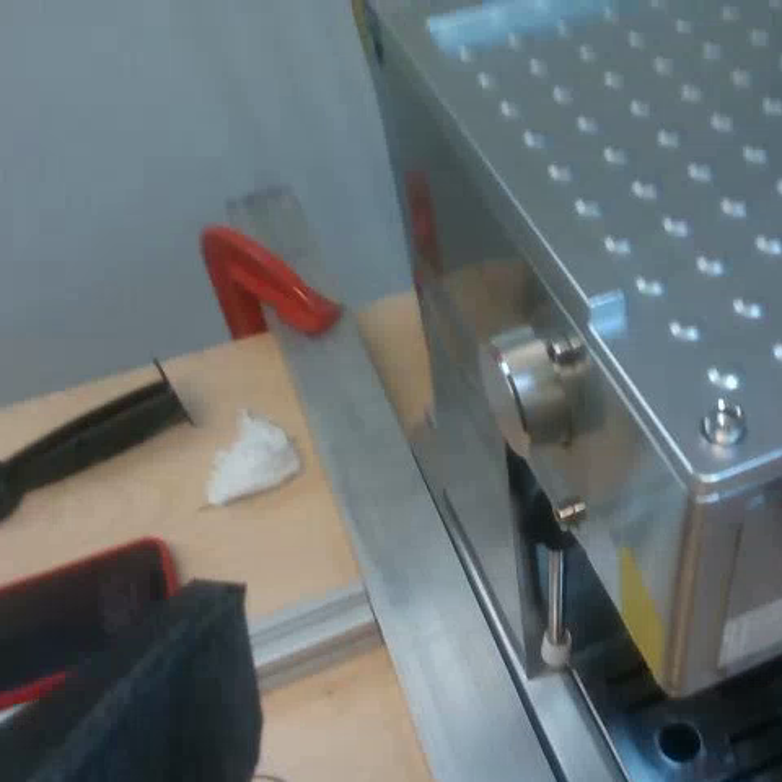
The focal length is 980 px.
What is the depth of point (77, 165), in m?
0.684
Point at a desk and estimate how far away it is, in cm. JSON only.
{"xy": [215, 538], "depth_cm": 60.9}
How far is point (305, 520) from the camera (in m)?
0.614
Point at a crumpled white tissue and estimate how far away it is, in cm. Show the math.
Pixel: (251, 456)
Edges: (230, 503), (279, 426)
Span in the image = √((279 - 230)² + (503 - 426)²) = 91 px
True span ≈ 5.7 cm
Depth = focal length · true span / span in the image = 980 · 5.7 / 91 = 61.4 cm
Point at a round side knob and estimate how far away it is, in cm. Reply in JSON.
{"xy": [533, 383], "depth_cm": 28.5}
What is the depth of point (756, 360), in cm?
23.9
